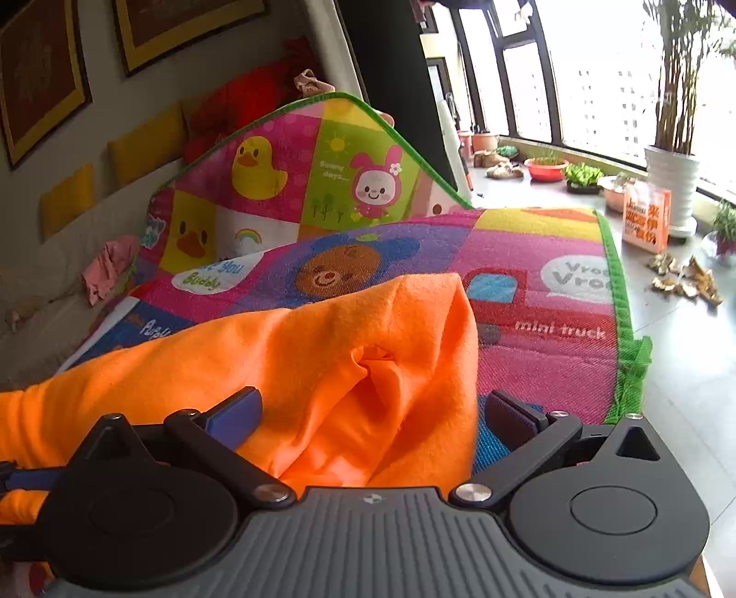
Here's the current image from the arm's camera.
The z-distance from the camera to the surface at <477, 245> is 29.8 cm.
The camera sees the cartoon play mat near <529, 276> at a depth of 24.4 cm.
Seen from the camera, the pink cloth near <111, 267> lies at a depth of 83.2 cm.
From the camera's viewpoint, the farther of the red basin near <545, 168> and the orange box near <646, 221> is the red basin.
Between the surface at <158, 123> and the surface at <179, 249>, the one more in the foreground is the surface at <179, 249>.
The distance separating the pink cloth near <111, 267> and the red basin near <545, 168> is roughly 248.9 cm.
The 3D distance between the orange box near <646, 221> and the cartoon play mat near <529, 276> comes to 136.3 cm.
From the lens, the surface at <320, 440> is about 11.7 cm away.
